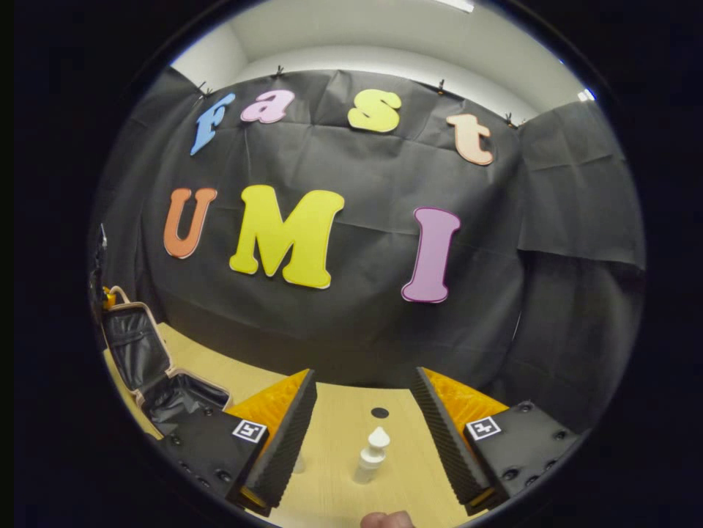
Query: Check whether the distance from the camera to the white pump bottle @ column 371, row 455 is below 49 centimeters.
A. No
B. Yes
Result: B. Yes
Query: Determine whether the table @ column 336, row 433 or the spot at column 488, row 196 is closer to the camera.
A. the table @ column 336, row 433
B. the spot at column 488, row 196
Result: A. the table @ column 336, row 433
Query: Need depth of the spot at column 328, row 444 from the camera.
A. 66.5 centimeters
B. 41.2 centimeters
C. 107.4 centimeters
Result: B. 41.2 centimeters
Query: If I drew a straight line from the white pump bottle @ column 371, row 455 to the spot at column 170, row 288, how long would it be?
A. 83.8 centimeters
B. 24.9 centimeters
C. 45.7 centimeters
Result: A. 83.8 centimeters
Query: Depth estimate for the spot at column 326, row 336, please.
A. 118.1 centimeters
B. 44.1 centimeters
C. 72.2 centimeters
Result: C. 72.2 centimeters
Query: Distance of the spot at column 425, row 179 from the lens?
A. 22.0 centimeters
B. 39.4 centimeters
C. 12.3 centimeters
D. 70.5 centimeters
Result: D. 70.5 centimeters
